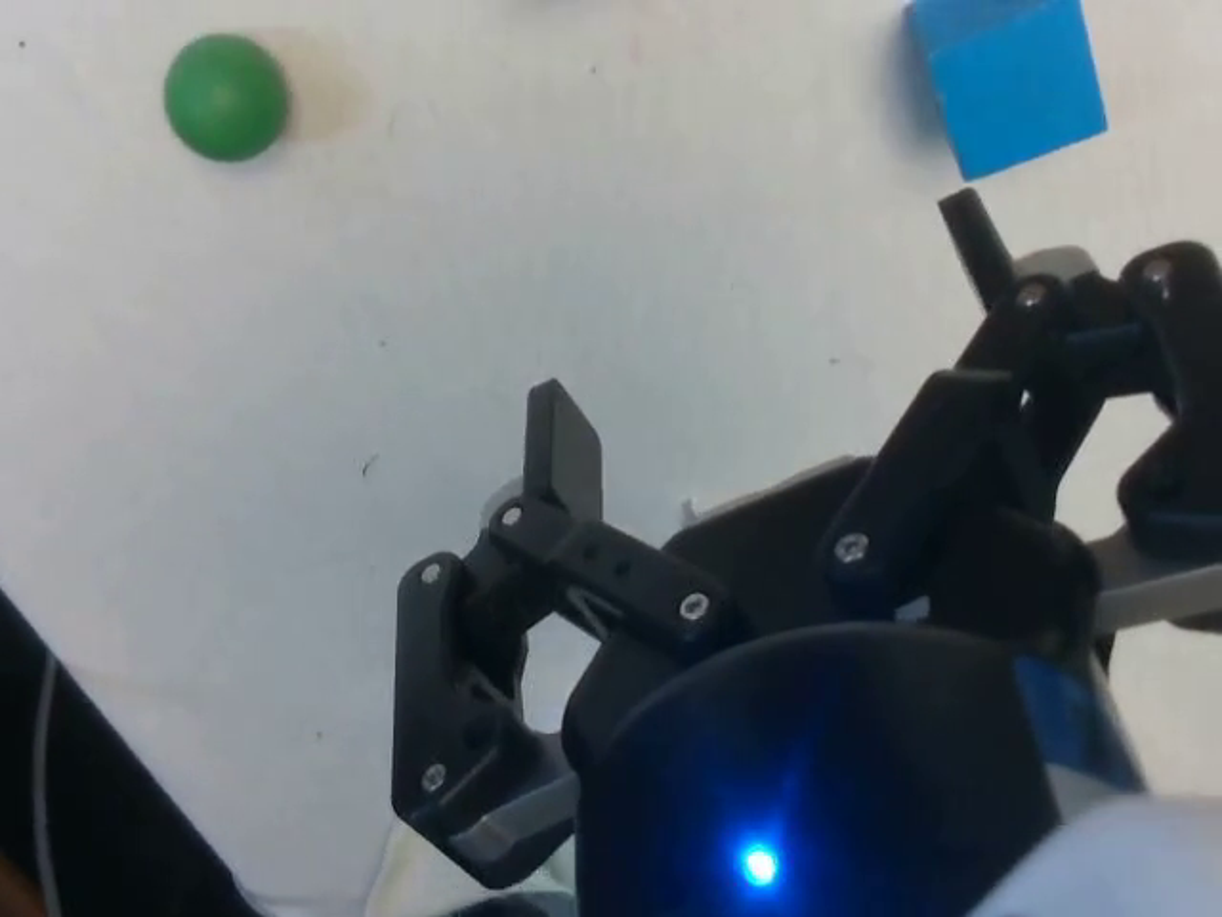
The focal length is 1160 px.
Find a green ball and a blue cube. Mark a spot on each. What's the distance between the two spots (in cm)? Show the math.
Green ball: at (228, 96), depth ≈ 40.7 cm
Blue cube: at (1011, 79), depth ≈ 37.9 cm
Difference in the image plane ≈ 26.3 cm
Depth difference = 40.7 - 37.9 = 2.8 cm
Total distance = √(difference in the image plane² + depth difference²) = √(26.3² + 2.8²) = 26.4 cm
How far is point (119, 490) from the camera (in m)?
0.578
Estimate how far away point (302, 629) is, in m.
0.636
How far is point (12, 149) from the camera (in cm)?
46.6
